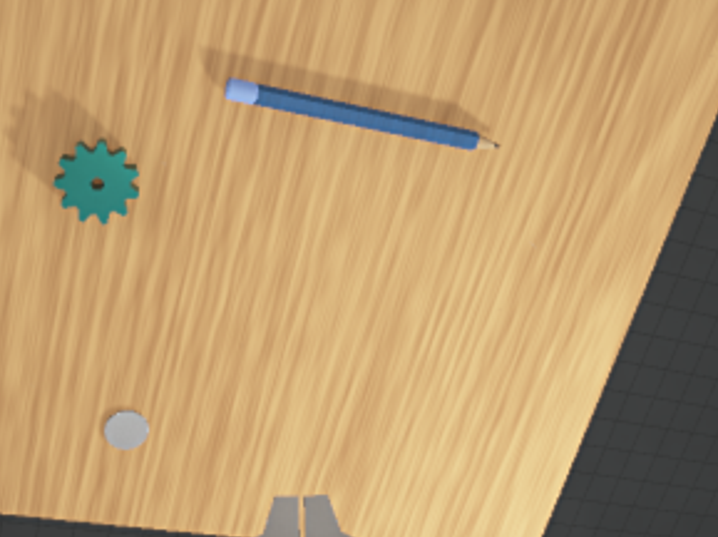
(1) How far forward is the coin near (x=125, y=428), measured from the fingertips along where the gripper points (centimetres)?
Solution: 19.8 cm or so.
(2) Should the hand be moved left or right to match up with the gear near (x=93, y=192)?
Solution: Should be left.
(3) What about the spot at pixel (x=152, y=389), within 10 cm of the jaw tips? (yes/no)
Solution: no
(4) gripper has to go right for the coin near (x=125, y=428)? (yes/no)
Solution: no
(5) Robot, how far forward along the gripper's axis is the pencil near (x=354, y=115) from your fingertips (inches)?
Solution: Something like 8.6 in.
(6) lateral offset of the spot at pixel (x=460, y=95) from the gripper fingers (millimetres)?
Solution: Roughly 75 mm right for the spot at pixel (x=460, y=95).
